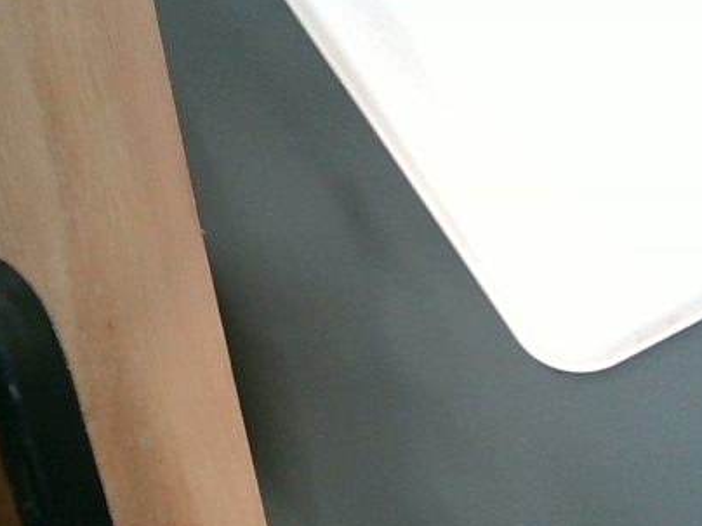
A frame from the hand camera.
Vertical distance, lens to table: 344 millimetres
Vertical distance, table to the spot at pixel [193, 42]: 0 millimetres
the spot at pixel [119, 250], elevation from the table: 194 millimetres
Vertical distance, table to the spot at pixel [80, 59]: 185 millimetres
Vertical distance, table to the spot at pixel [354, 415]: 0 millimetres
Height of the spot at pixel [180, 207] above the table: 159 millimetres
